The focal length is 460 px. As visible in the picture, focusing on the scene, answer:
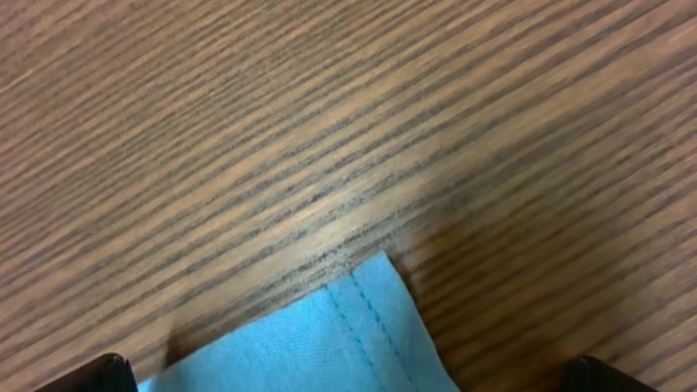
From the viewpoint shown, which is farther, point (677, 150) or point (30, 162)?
point (30, 162)

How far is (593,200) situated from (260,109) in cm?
8.1

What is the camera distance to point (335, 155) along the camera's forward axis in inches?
4.37

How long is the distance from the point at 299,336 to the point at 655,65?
101 mm

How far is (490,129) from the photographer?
0.349 feet

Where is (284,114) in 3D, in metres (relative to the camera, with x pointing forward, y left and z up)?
(0.115, 0.016, 0.020)

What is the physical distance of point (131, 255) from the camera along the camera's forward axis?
0.115 metres

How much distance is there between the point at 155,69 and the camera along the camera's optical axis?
0.122 m

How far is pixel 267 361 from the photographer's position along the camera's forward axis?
0.106m

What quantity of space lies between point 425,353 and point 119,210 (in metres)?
0.084

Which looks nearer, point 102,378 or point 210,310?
point 102,378

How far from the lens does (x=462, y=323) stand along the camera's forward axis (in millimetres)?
101

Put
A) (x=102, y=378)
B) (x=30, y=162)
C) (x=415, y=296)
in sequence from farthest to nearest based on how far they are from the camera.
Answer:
(x=30, y=162), (x=415, y=296), (x=102, y=378)

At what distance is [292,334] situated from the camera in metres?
0.106

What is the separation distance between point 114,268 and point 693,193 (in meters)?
0.136

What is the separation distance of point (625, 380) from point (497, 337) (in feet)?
0.088

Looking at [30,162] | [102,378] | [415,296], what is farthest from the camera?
[30,162]

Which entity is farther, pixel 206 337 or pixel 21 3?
pixel 21 3

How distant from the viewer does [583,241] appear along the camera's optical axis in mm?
100

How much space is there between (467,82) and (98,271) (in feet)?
0.340

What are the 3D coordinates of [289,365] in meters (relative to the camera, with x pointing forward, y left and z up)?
(0.105, 0.014, -0.040)

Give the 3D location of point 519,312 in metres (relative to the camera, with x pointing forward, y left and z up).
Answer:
(0.100, -0.038, -0.026)

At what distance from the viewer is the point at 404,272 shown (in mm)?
105
